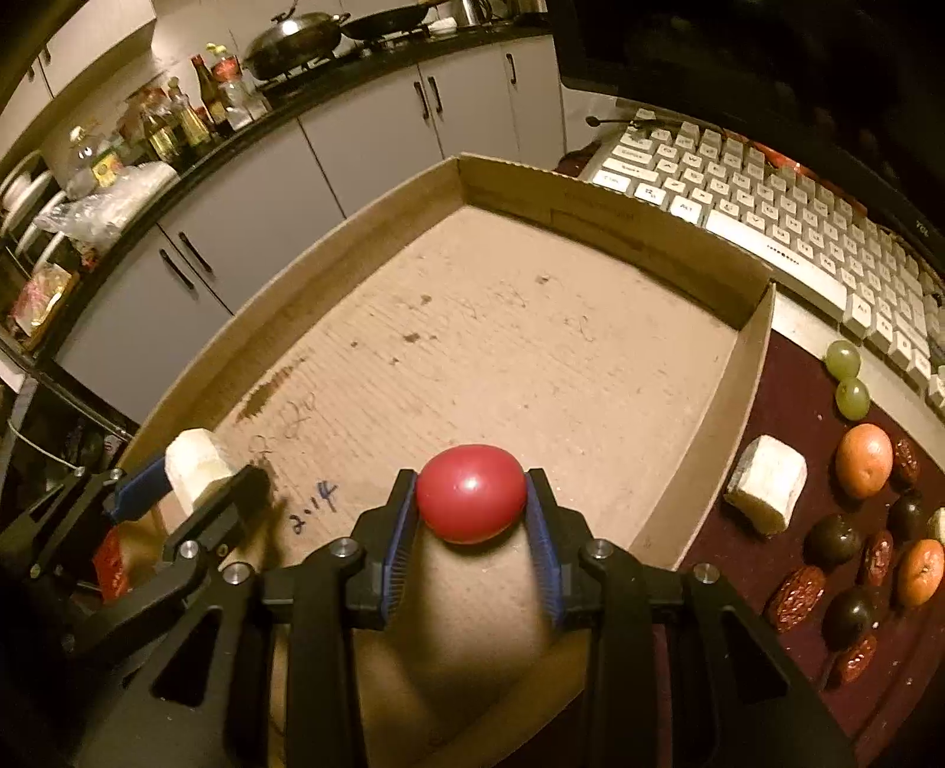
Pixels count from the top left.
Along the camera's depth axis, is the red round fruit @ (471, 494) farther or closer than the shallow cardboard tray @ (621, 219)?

Closer

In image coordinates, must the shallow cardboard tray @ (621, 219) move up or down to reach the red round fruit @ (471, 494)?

Down

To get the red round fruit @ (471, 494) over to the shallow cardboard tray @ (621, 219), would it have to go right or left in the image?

Right

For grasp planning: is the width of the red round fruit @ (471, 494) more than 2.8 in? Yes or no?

No

